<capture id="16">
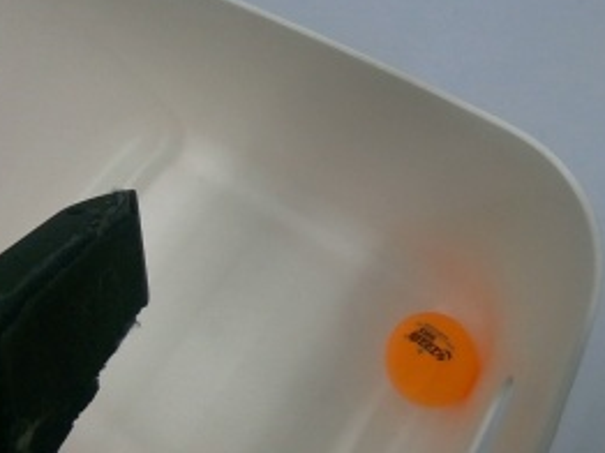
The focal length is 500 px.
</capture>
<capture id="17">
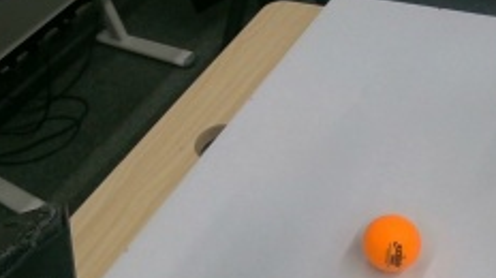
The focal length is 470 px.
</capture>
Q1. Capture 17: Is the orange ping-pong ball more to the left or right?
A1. right

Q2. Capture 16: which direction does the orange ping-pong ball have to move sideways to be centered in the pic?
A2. left

